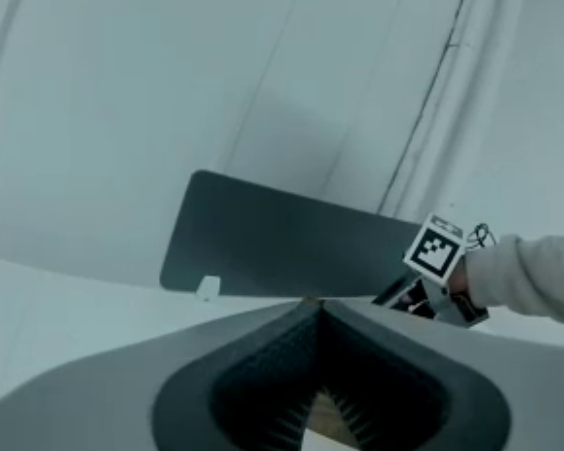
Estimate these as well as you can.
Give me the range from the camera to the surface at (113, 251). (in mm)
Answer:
Looks like 587 mm.
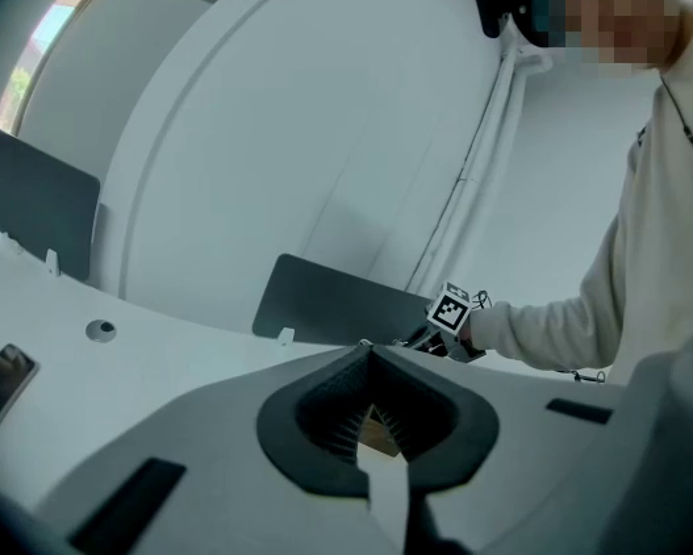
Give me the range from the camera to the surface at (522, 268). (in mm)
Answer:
Looks like 843 mm.
